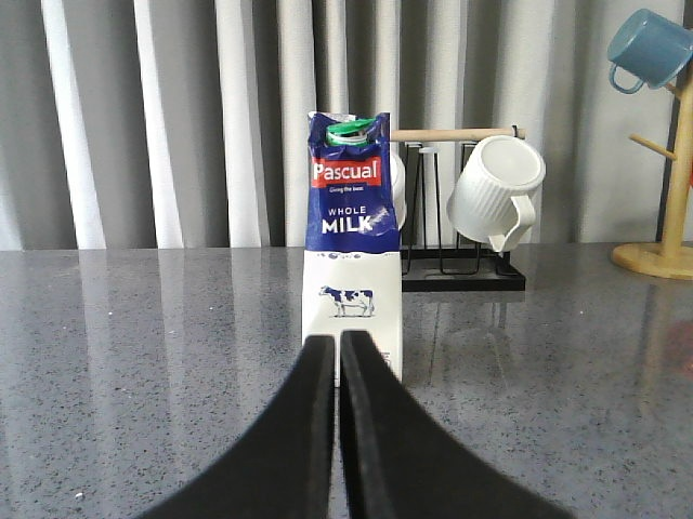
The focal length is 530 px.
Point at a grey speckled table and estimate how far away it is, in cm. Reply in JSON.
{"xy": [142, 358], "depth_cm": 45.3}
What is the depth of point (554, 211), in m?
0.813
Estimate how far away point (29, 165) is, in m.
0.786
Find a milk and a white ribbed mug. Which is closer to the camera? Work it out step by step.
Milk: pixel (349, 247), depth: about 36.0 cm
White ribbed mug: pixel (497, 191), depth: about 53.5 cm
Depths: 36.0 < 53.5
Answer: milk
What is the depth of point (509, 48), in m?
0.732
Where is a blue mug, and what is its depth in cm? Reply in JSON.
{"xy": [649, 45], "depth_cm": 60.9}
